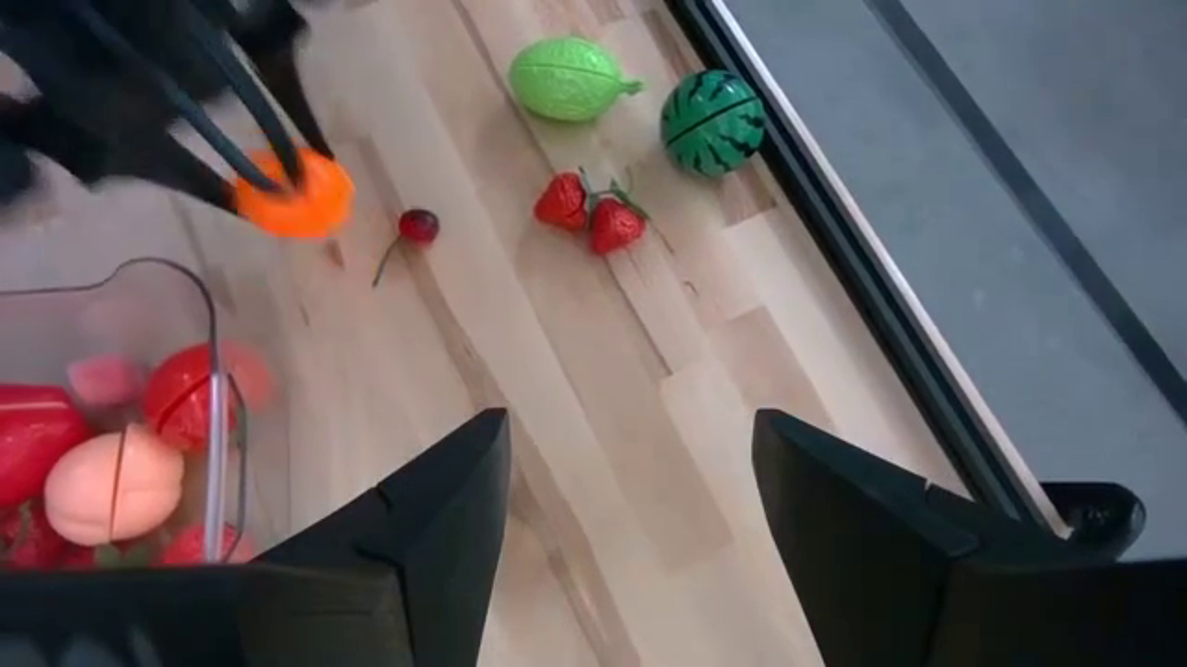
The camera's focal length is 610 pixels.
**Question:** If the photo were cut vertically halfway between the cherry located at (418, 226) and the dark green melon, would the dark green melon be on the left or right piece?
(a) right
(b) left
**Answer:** (a)

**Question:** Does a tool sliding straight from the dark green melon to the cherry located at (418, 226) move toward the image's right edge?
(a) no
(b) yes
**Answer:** (a)

